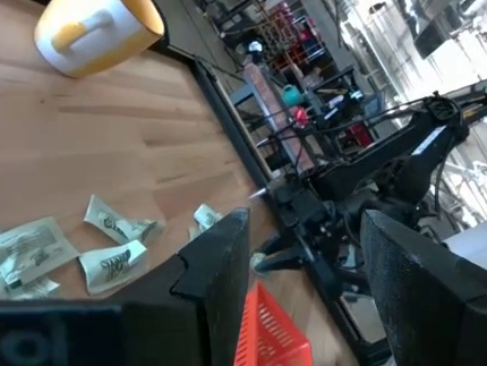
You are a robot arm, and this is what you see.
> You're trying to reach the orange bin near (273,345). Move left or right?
Left.
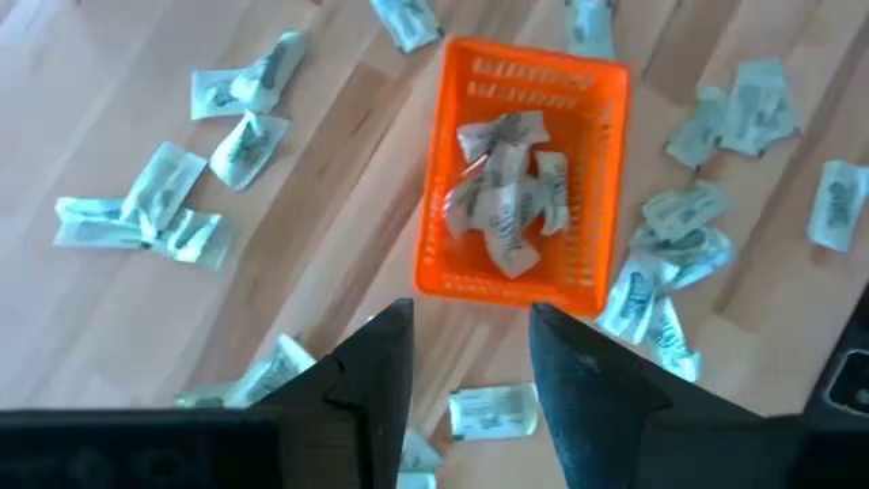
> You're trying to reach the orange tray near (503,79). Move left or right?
Right.
